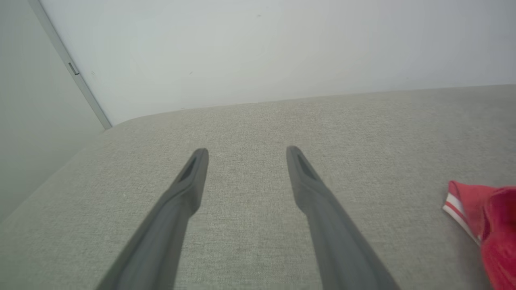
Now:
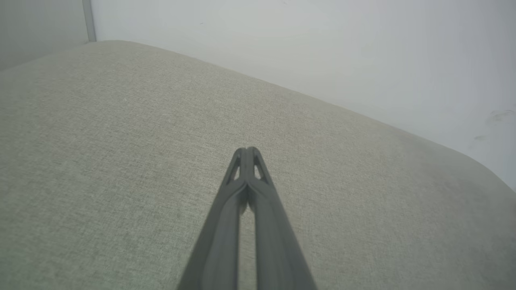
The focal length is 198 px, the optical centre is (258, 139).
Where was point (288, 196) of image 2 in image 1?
hidden
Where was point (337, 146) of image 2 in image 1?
[380, 152]
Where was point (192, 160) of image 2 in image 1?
[203, 251]
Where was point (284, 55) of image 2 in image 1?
[281, 65]
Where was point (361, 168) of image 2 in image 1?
[426, 172]
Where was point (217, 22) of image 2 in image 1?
[204, 64]
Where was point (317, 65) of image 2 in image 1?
[321, 59]
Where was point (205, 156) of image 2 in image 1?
[217, 240]
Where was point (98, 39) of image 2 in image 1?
[112, 124]
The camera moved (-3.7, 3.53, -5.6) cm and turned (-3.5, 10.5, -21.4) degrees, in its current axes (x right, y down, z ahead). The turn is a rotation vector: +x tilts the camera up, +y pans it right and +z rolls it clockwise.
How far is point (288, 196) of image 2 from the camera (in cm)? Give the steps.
Match in image 1: hidden, so can't triangulate
Depth ~ 22.2 cm
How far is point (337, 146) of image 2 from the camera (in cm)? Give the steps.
Match in image 1: (380, 152)
Lens distortion: small
Corrected for the turn = (380, 152) rotated by (3.5, -10.5, 21.4) degrees = (325, 173)
Parallax in y = 173 - 146 = 27 px
Pixels from centre = 173 - 139 = 34 px
Depth = (focal length * move down - pixels from centre * move ahead) / parallax = (198 * 3.53 - 34 * (-5.6)) / 27 = (698.94 - (-190.4)) / 27 = 889.34 / 27 = 32.9 cm
